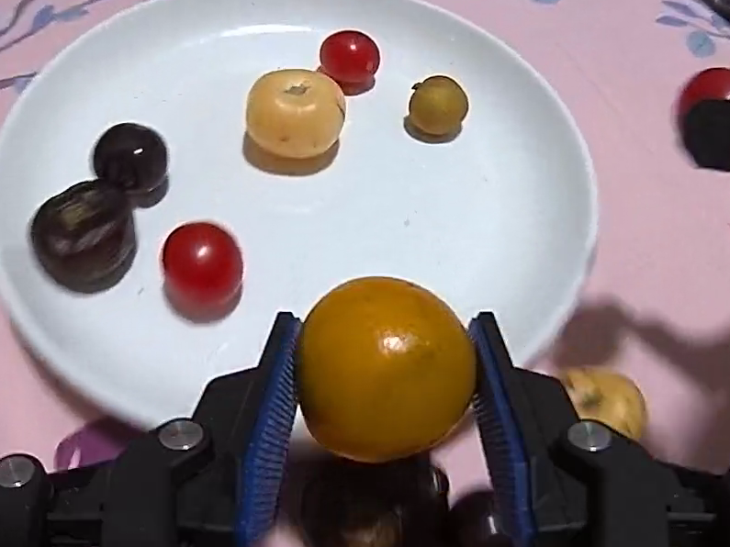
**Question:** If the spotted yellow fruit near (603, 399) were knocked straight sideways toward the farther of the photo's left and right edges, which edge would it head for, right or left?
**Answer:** Left.

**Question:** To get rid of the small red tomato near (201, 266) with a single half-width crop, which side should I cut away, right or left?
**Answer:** Left.

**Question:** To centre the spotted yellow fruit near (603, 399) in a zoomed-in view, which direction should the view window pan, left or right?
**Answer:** Right.

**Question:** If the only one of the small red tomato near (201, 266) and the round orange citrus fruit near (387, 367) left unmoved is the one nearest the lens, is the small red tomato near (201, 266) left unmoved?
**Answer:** No.

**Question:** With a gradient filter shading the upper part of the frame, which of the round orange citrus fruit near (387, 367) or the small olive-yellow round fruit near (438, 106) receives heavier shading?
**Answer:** The small olive-yellow round fruit.

